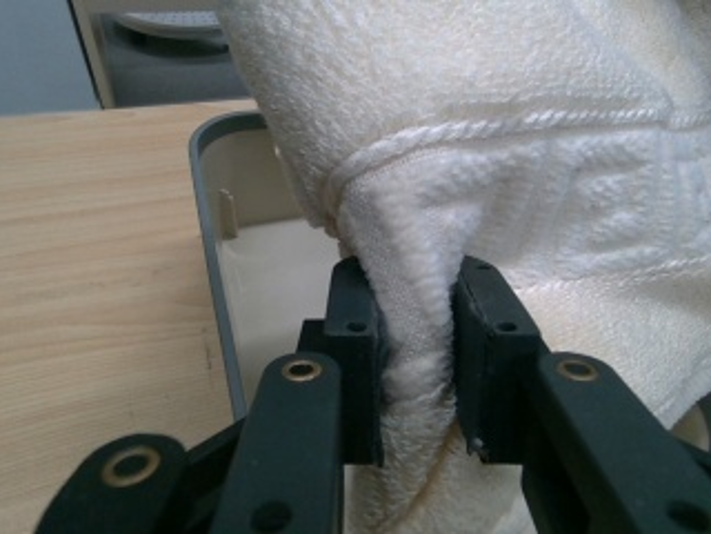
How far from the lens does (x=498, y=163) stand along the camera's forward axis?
0.096 metres

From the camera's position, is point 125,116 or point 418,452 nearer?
point 418,452

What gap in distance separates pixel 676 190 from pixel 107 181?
0.372 m

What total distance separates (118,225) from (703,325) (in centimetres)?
33.8

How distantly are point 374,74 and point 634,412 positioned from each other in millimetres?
68

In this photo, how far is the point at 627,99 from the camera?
11.5 cm

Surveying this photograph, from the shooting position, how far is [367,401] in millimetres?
78

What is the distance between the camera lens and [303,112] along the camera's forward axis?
86mm

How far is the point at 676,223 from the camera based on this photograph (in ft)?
0.403

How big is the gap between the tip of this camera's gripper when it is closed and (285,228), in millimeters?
251

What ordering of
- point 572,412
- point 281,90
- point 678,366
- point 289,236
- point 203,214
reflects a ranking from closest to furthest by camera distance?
1. point 572,412
2. point 281,90
3. point 678,366
4. point 203,214
5. point 289,236

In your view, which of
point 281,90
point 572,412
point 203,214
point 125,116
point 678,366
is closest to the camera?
point 572,412

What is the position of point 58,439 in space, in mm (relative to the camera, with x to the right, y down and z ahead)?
(-146, 85, 237)

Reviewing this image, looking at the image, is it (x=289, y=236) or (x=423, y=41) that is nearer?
(x=423, y=41)

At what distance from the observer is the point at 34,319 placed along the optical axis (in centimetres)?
28.0

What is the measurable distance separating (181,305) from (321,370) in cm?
25.3

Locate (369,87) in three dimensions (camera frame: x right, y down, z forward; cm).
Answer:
(0.3, -3.3, 8.7)

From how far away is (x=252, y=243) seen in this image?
0.338 m

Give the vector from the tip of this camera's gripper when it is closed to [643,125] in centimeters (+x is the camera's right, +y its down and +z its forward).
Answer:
(6.0, -4.2, 0.7)

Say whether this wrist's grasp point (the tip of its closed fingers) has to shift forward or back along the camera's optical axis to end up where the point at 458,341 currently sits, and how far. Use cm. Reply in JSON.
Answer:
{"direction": "back", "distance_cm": 2.5}

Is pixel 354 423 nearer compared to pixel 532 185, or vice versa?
pixel 354 423

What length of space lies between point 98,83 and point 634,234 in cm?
147.1

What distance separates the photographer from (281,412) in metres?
0.060

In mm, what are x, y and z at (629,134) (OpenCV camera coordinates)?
(66, -32, 115)

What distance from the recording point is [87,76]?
4.112 feet

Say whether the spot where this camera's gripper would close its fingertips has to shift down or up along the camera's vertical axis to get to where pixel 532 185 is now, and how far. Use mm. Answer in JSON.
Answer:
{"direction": "up", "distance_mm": 24}

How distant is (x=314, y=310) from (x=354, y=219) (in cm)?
22.2
